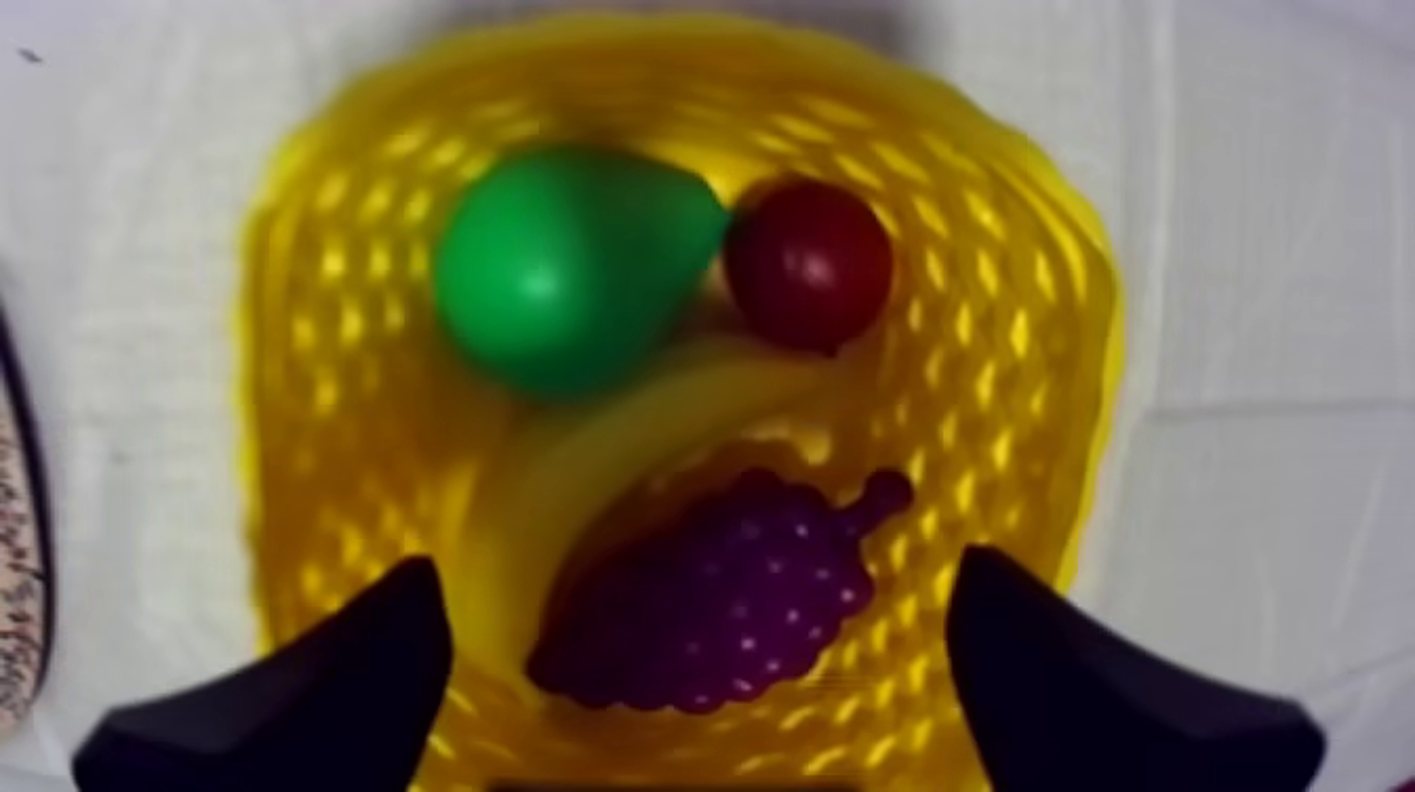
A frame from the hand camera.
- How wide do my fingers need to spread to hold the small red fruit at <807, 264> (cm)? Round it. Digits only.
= 4
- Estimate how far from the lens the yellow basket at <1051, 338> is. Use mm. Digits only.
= 188
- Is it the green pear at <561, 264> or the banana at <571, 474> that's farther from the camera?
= banana
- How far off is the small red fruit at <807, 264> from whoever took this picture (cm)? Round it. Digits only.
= 21
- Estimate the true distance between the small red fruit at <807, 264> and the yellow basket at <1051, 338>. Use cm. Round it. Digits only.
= 7
